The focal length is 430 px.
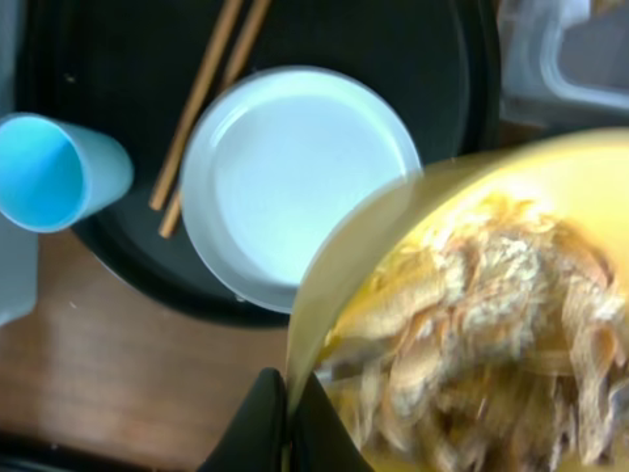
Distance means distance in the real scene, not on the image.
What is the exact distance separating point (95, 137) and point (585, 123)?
0.36m

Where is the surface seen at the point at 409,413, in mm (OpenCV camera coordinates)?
(28, 52, 126)

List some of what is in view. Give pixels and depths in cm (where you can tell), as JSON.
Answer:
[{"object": "yellow round bowl", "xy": [486, 197]}, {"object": "brownish crumbly food scraps", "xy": [499, 354], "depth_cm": 13.6}]

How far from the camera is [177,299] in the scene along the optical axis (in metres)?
0.37

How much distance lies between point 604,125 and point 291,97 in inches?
8.90

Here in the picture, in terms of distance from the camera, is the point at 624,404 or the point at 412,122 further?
the point at 412,122

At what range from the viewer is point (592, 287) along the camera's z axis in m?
0.13

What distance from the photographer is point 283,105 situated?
33.0cm

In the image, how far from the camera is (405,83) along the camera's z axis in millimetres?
321

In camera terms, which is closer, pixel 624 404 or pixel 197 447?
pixel 624 404

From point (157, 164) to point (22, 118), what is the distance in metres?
0.11

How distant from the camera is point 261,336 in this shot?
0.38 meters

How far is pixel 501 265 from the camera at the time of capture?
0.13 metres

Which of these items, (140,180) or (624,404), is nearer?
(624,404)

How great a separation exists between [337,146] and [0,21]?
264 millimetres

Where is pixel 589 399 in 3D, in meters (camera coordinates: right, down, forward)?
(0.083, 0.050, 0.134)

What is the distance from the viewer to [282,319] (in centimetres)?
35.5

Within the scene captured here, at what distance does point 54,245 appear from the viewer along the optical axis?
37.7 cm
